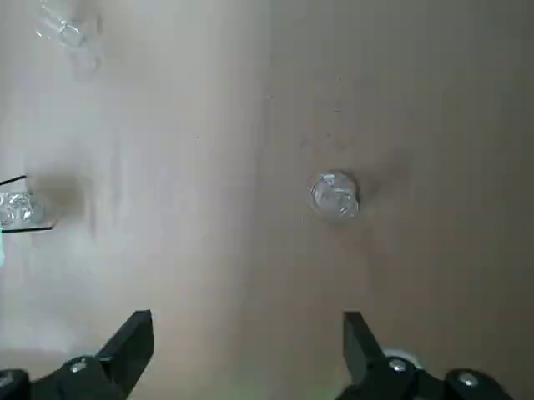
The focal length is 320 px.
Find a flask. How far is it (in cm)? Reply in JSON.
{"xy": [334, 194], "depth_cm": 59.9}
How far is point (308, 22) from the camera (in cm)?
56.1
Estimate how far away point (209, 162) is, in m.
0.60
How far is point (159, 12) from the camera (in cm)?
57.1
